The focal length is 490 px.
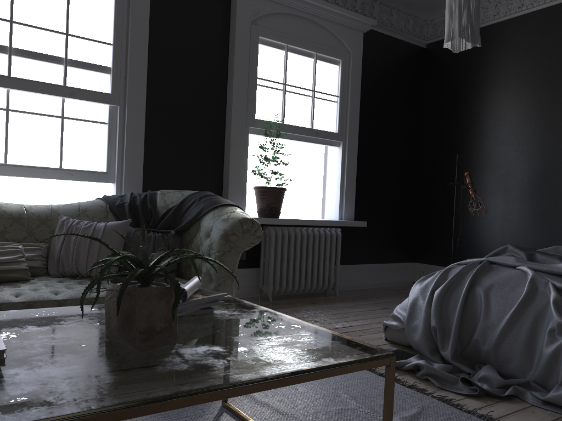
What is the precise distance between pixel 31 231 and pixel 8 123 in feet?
3.58

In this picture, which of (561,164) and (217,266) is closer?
(217,266)

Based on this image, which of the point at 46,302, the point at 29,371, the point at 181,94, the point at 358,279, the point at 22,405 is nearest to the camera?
the point at 22,405

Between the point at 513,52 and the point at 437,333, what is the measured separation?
4367 millimetres

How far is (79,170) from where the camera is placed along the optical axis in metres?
4.39

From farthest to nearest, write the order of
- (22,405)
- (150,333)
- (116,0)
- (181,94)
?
(181,94)
(116,0)
(150,333)
(22,405)

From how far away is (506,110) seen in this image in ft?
19.9

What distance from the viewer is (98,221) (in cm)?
387

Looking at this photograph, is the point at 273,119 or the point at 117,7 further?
the point at 273,119

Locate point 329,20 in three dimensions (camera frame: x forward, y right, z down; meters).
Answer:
(5.86, 0.58, -2.41)

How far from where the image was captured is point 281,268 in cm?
541

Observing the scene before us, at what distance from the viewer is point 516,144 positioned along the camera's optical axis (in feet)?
19.5

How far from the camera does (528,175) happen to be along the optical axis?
5.81 metres

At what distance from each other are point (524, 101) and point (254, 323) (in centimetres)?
536

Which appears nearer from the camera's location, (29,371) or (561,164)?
(29,371)

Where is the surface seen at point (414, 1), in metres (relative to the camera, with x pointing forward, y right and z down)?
(6.59, 1.80, -2.96)

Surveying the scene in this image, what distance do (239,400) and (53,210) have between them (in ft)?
7.37

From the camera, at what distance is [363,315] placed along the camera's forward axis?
190 inches

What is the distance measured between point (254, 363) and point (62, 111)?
3.72m

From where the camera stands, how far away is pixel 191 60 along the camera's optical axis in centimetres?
501

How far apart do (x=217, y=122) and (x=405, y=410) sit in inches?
143

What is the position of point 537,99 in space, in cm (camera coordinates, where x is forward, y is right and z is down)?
(575, 303, -143)

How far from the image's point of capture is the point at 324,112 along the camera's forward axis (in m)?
5.95
